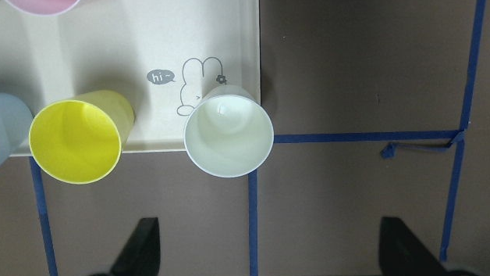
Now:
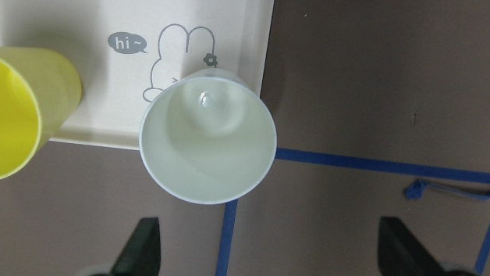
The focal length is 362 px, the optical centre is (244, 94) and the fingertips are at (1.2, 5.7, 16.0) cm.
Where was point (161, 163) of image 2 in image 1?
[200, 156]
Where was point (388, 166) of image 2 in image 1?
[365, 136]
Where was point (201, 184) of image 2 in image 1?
[228, 165]
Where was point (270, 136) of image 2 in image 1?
[269, 128]
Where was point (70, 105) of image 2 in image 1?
[130, 126]
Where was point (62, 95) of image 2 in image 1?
[125, 120]
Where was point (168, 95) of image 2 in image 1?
[197, 111]
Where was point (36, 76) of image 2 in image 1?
[109, 109]
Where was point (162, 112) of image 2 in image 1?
[195, 122]
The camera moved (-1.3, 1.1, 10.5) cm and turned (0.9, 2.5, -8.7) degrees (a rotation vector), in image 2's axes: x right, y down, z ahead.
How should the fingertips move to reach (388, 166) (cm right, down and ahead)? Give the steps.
Match in image 1: (365, 136)
Lens distortion: small
With the camera's turn undone = (365, 136) rotated by (-0.9, -2.5, 8.7) degrees = (340, 158)
Shift in x = 340 − 388 = -48 px
Pixels from centre = 340 − 244 = 96 px
Depth = (focal length × move right − pixels from centre × move ahead) ÷ shift = (362 × (-1.3) − 96 × 10.5) ÷ (-48) = (-470.6 − 1008) ÷ (-48) = -1478.6 ÷ (-48) = 30.8 cm
Right of the camera = (x − centre x) × depth ÷ focal length = (388 − 244) × 30.8 ÷ 362 = 12.3 cm
Down from the camera = (y − centre y) × depth ÷ focal length = (166 − 94) × 30.8 ÷ 362 = 6.1 cm
Offset = (right, down, depth) − fingertips = (12.3, 6.1, 30.8) − (1.2, 5.7, 16.0) = (11.1, 0.4, 14.8) cm
Between the fingers? no
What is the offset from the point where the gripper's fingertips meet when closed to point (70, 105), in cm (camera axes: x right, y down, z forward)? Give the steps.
Match in image 1: (130, 126)
Lens distortion: small
With the camera's turn undone = (130, 126) rotated by (-0.9, -2.5, 8.7) degrees = (108, 113)
Shift in x = 108 − 70 = 38 px
Pixels from centre = 108 − 244 = -136 px
Depth = (focal length × move right − pixels from centre × move ahead) ÷ shift = (362 × (-1.3) − (-136) × 10.5) ÷ 38 = (-470.6 − (-1428)) ÷ 38 = 957.4 ÷ 38 = 25.2 cm
Right of the camera = (x − centre x) × depth ÷ focal length = (70 − 244) × 25.2 ÷ 362 = -12.1 cm
Down from the camera = (y − centre y) × depth ÷ focal length = (105 − 94) × 25.2 ÷ 362 = 0.8 cm
Offset = (right, down, depth) − fingertips = (-12.1, 0.8, 25.2) − (1.2, 5.7, 16.0) = (-13.3, -4.9, 9.2) cm
Between the fingers? no
